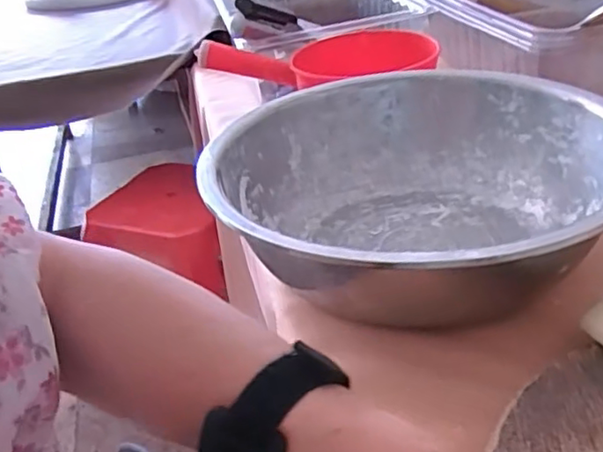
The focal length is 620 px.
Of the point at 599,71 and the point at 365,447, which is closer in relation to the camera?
the point at 365,447

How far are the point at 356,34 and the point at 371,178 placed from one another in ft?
0.844

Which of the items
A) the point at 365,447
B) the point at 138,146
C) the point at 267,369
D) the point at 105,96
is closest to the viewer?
the point at 365,447

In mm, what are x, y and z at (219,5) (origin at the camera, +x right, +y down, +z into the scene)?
(-143, -386, 1078)

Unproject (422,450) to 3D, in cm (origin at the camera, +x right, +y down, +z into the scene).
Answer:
(4.6, 8.6, 23.5)

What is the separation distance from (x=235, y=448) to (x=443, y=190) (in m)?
0.450

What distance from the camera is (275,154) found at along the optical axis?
606 mm

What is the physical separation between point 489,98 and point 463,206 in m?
0.111

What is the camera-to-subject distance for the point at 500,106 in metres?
0.607

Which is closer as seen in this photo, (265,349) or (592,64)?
(265,349)

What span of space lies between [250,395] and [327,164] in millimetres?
423

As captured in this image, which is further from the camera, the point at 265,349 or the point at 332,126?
the point at 332,126

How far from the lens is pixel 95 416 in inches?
54.48

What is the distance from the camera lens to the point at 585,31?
2.227ft

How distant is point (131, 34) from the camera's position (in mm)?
1441

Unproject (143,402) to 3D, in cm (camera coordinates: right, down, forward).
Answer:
(-6.6, 7.4, 26.0)

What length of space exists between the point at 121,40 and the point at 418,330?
1198 millimetres

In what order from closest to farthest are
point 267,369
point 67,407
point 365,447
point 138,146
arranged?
point 365,447 → point 267,369 → point 67,407 → point 138,146

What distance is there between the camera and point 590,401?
13.21 inches

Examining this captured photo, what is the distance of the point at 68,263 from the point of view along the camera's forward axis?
28.4 centimetres

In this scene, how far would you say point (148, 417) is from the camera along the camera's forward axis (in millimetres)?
262

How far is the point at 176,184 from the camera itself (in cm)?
128.7

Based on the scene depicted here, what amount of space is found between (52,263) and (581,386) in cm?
28.7
